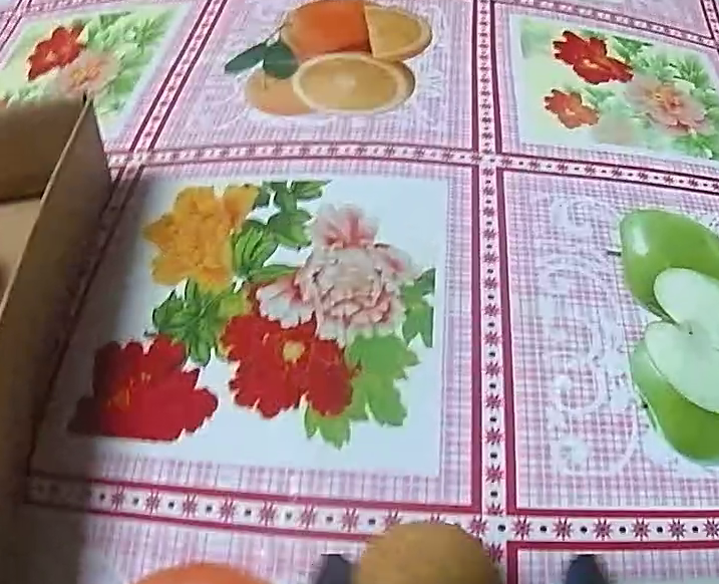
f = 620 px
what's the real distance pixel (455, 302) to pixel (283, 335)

about 4.7 centimeters

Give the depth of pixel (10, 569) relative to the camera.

about 12.1 centimeters

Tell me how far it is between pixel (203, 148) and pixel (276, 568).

about 14.6 centimeters

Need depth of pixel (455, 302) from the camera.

about 16.5 centimeters

